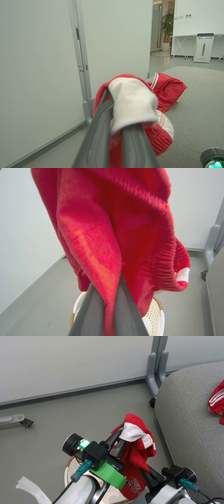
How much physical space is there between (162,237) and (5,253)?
0.703 meters

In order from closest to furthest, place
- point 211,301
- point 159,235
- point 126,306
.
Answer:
point 126,306, point 159,235, point 211,301

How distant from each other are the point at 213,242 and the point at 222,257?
31.4cm

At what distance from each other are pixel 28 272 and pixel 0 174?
496 mm

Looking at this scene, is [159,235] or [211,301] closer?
[159,235]

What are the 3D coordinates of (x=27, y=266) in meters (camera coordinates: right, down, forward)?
(-0.485, 0.085, 0.617)

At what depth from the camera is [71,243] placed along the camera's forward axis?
0.072 m

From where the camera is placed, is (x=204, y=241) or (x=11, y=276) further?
(x=204, y=241)

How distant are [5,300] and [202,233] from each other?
1.114 meters

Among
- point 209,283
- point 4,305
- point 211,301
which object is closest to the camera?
point 211,301

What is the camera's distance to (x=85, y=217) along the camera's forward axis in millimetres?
78

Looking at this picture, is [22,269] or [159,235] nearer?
[159,235]

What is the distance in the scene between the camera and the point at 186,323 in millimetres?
469

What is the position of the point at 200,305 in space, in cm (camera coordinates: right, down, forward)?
(39.0, 23.8, 51.5)

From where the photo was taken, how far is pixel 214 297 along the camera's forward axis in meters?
0.388

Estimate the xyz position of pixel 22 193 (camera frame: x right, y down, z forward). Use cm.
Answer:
(-46.0, -30.2, 54.7)

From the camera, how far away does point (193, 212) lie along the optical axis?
61.4 centimetres

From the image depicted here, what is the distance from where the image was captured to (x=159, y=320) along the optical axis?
14.19 inches

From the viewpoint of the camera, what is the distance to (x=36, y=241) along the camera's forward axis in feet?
2.143

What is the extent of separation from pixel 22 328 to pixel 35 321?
6.4 cm

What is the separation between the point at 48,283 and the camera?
2.505 feet

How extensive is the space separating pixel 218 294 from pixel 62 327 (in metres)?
0.626

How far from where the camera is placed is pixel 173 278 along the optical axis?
0.345 ft
